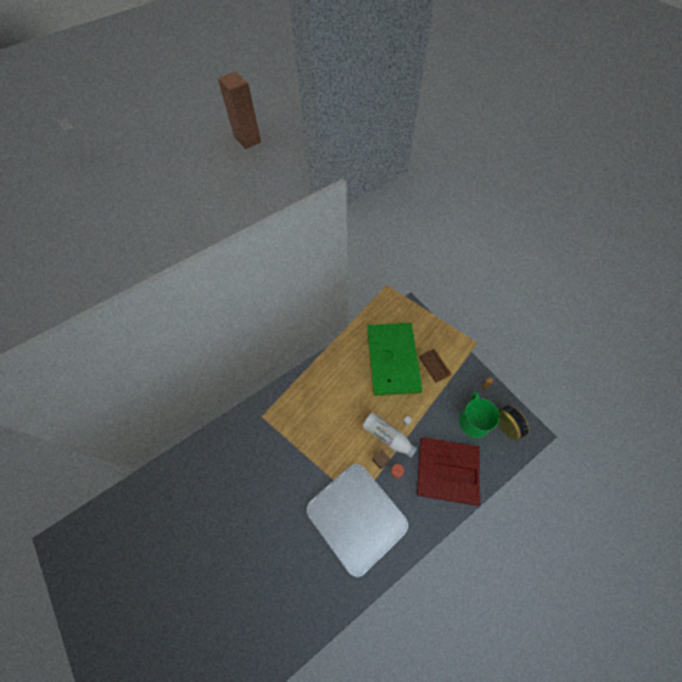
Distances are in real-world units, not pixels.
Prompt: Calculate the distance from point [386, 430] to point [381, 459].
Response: Approximately 72 mm

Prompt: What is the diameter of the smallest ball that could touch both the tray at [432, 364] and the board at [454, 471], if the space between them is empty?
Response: Approximately 163 mm

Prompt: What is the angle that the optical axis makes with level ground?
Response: Approximately 62°

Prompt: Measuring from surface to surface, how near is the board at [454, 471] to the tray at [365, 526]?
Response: Approximately 56 mm

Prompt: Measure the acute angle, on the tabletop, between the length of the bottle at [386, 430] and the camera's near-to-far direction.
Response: Approximately 51°

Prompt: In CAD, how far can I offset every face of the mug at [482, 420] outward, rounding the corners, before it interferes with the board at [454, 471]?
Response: Approximately 25 mm

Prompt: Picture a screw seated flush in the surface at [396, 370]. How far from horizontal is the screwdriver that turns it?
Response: Approximately 90°

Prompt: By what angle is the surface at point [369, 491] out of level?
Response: Approximately 1°

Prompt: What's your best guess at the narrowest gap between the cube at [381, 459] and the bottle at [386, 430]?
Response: Approximately 19 mm

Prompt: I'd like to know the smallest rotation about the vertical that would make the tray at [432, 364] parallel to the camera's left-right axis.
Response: Approximately 64°

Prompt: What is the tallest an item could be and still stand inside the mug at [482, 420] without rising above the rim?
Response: Approximately 65 mm

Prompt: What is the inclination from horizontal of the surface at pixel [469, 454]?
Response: Approximately 0°

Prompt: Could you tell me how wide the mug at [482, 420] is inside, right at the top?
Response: Approximately 81 mm

